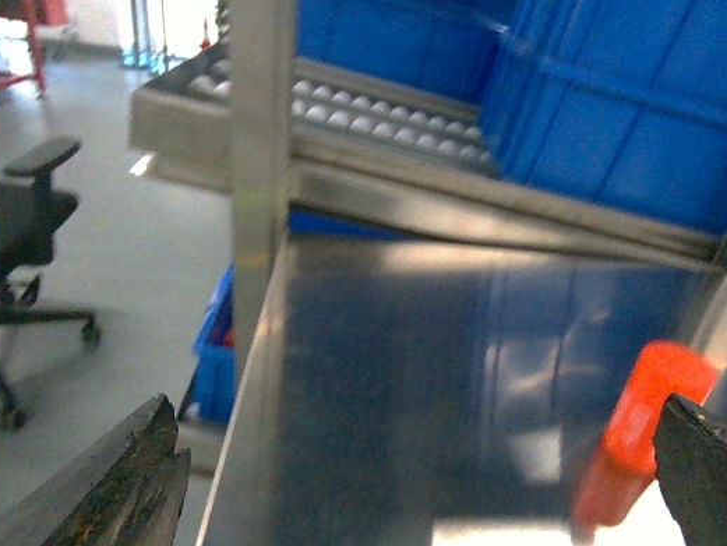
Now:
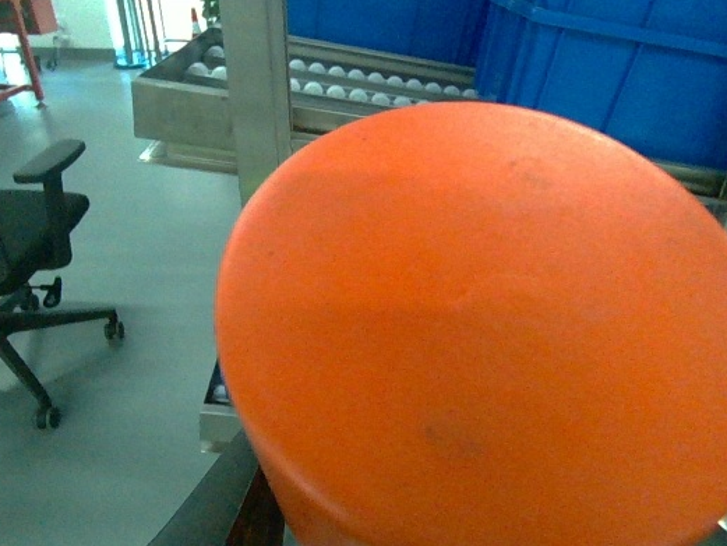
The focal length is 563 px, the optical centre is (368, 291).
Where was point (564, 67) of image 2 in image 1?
[569, 119]
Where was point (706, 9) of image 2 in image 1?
[713, 76]
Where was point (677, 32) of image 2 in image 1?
[683, 96]
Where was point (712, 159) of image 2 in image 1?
[709, 224]
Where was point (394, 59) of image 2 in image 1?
[400, 90]
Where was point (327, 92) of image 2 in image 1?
[329, 120]
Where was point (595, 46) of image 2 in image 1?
[601, 102]
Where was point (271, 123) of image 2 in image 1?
[270, 148]
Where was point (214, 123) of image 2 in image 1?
[212, 142]
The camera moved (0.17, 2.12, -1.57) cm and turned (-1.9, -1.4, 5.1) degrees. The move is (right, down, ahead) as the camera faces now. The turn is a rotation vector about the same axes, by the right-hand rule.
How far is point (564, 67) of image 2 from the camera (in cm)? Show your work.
Same point in image 1: (569, 119)
Lens distortion: small
Without the rotation = (569, 119) rotated by (1.9, 1.4, -5.1) degrees = (570, 79)
Parallax in y = 79 - 67 = 12 px
Pixels from centre = 79 - 291 = -212 px
Depth = (focal length * move down - pixels from centre * move ahead) / parallax = (563 * 2.12 - (-212) * (-1.57)) / 12 = (1193.56 - 332.84) / 12 = 860.72 / 12 = 71.7 cm
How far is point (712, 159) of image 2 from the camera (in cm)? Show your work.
Same point in image 1: (709, 224)
Lens distortion: small
Without the rotation = (709, 224) rotated by (1.9, 1.4, -5.1) degrees = (722, 172)
Parallax in y = 172 - 159 = 13 px
Pixels from centre = 172 - 291 = -119 px
Depth = (focal length * move down - pixels from centre * move ahead) / parallax = (563 * 2.12 - (-119) * (-1.57)) / 13 = (1193.56 - 186.83) / 13 = 1006.73 / 13 = 77.4 cm
